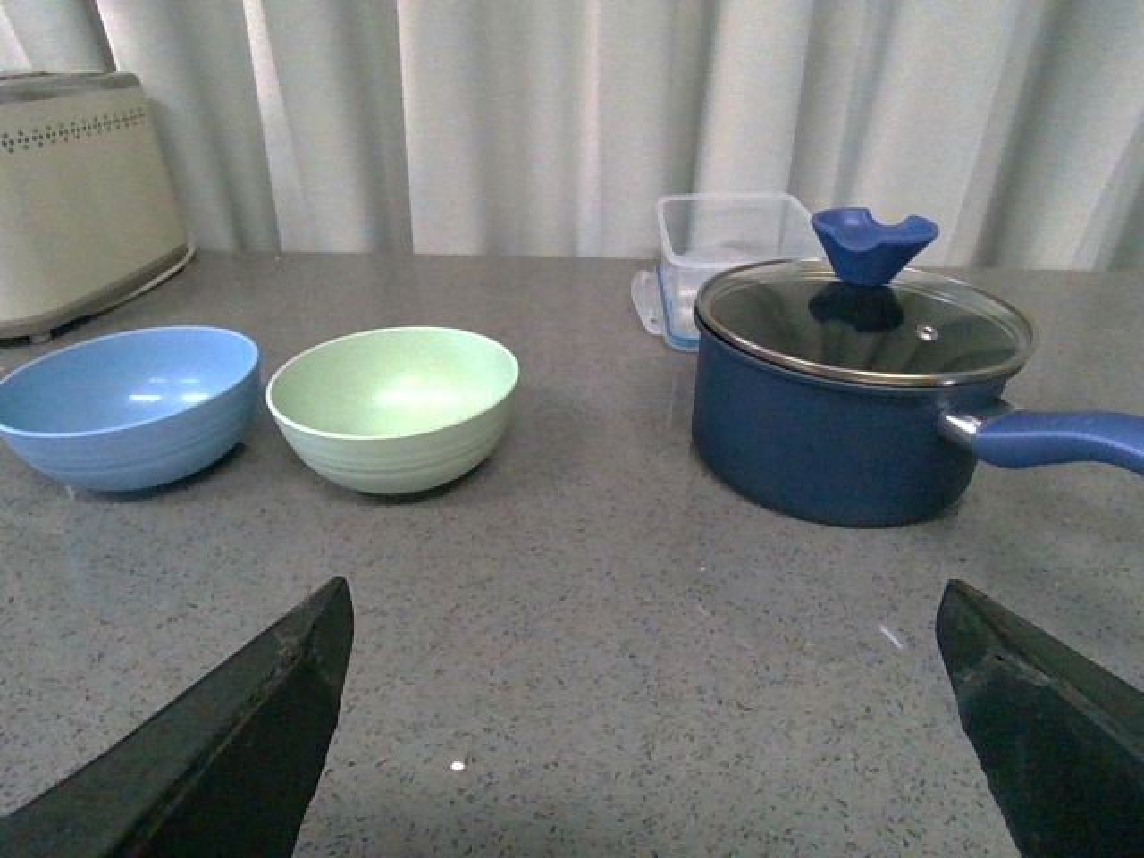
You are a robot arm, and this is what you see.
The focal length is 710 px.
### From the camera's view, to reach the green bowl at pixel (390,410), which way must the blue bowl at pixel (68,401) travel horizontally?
right

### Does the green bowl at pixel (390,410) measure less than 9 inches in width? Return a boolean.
true

